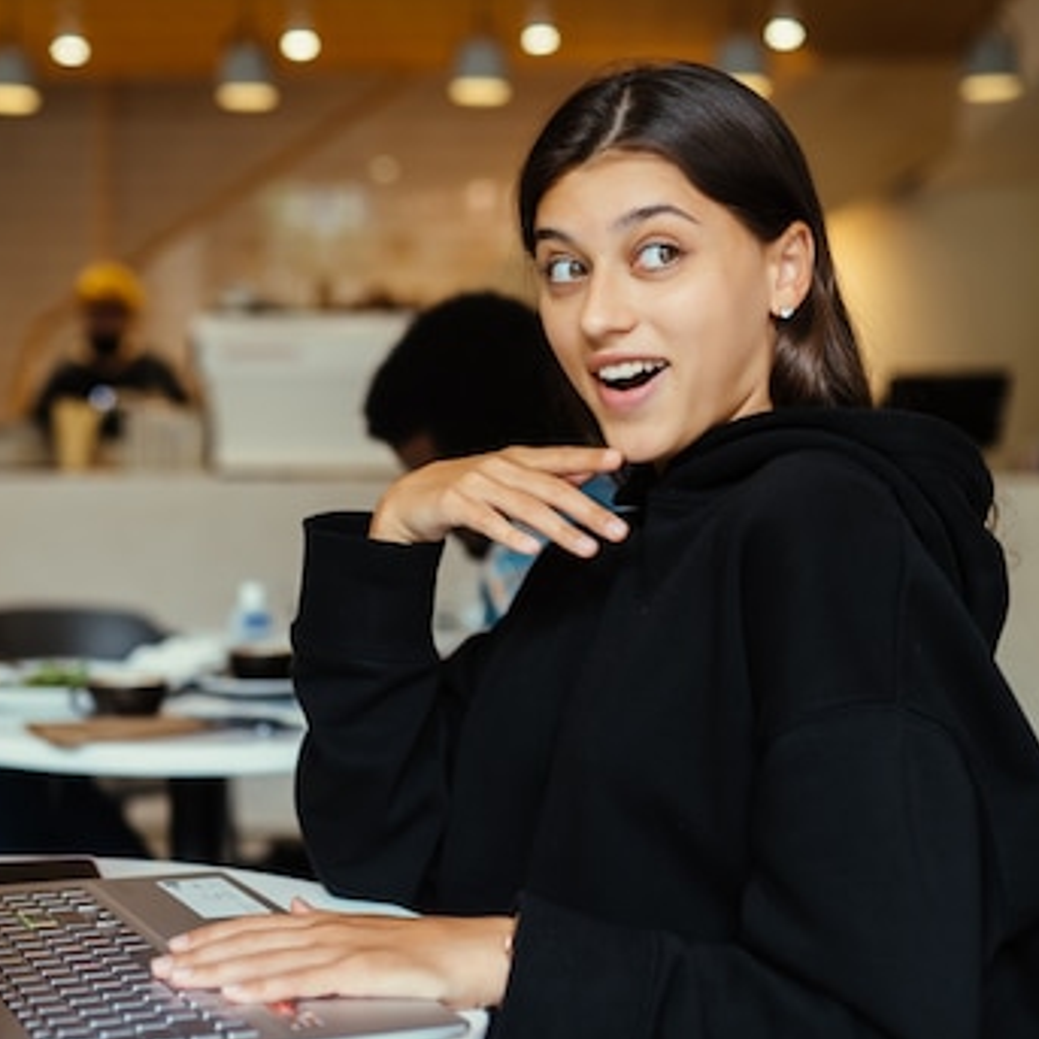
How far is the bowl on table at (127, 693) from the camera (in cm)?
241.4
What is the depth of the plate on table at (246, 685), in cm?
251.0
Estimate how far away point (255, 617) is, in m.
3.17
